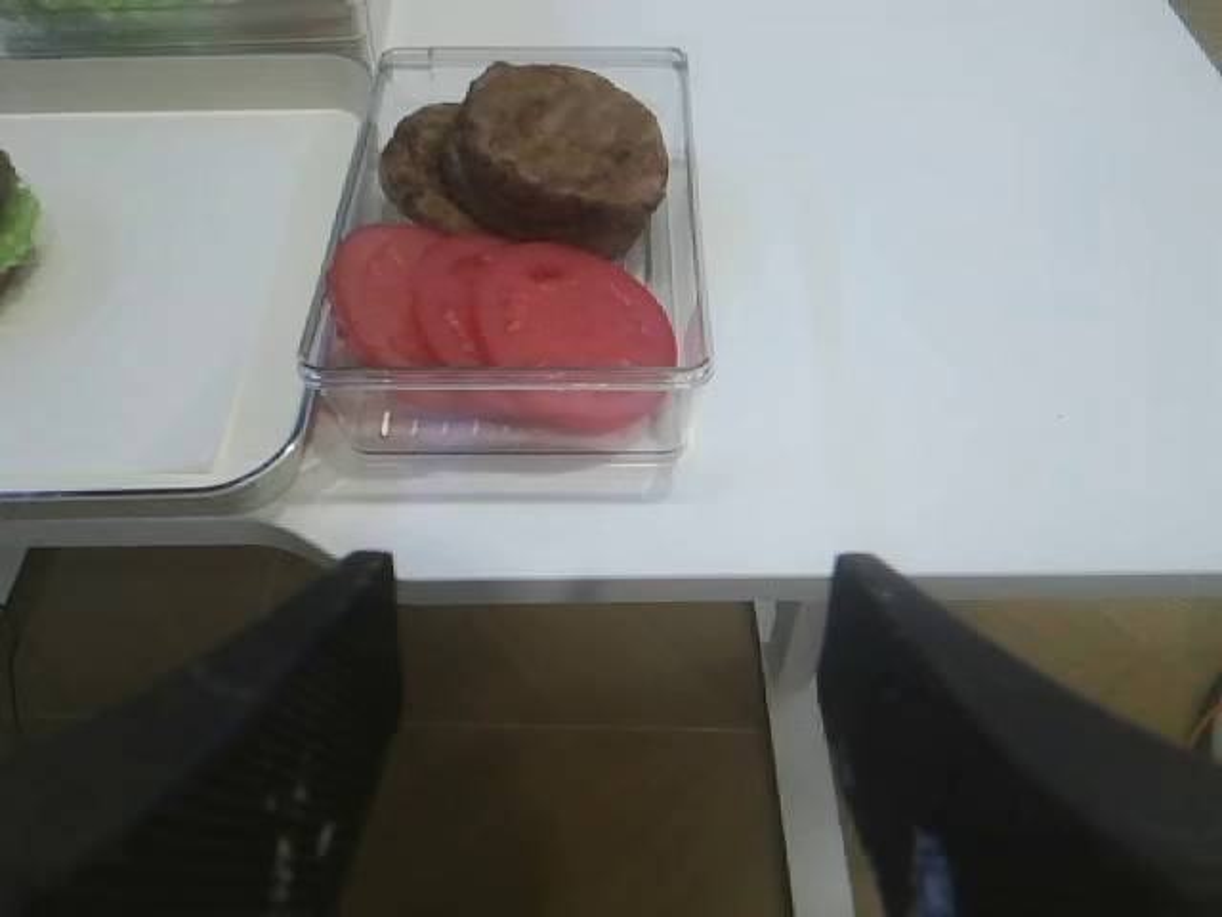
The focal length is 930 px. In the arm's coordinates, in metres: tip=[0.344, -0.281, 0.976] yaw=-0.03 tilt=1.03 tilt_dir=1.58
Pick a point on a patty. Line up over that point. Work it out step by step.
Patty: at (409, 172)
Spot straight below the gripper: (647, 890)
Error right in the picture: about -0.090 m
Error up in the picture: about 0.252 m
Picture right, in the arm's axes = (cos(yaw), sin(yaw)) = (cos(-0.03), sin(-0.03)) = (1.000, -0.030)
Picture up, in the arm's axes = (-sin(yaw), cos(yaw)) = (0.030, 1.000)
Move = error right * picture right + error up * picture up = -0.090 * (1.000, -0.030) + 0.252 * (0.030, 1.000) = (-0.082, 0.255) m
Goal = tip + move = (0.344, -0.281) + (-0.082, 0.255) = (0.262, -0.026) m
Length of the move = sqrt((-0.082)^2 + 0.255^2) = 0.268 m
Already lined up (within 0.02 m)? 0.268 >= 0.02, so no
